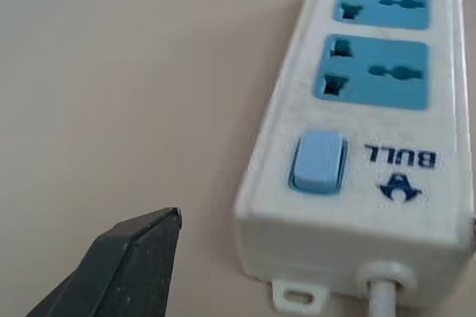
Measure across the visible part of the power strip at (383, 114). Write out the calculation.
Real span ~ 5.7 cm
Edges: (264, 120), (466, 110)
Span in pixels = sqrt((466 - 264)**2 + (120 - 110)**2) = 202 px
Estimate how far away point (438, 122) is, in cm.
12.4
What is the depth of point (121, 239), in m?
0.077
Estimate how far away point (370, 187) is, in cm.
11.1
